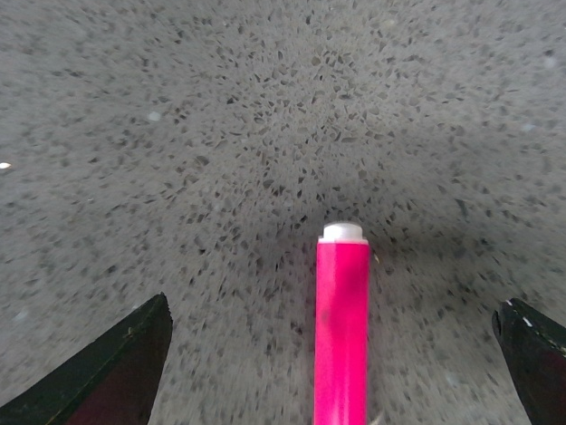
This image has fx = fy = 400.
From point (133, 295), how far is point (356, 77)?
1: 4.0cm
2: 6.4cm
3: 10.5cm
-> 3
From this vantage point, how far off is point (147, 95)?
1: 29.4cm
2: 14.4cm
-> 2
How far is point (131, 308) from where the picture was taken?
1: 21.9cm
2: 13.4cm
-> 2
What's the depth of point (133, 295) in this frame?
1: 8.2cm
2: 13.4cm
-> 2
What is the depth value of point (435, 182)?
1: 27.2cm
2: 13.0cm
3: 6.2cm
4: 56.8cm
-> 2
From the camera, how far is point (155, 246)?
1: 27.0cm
2: 13.6cm
-> 2
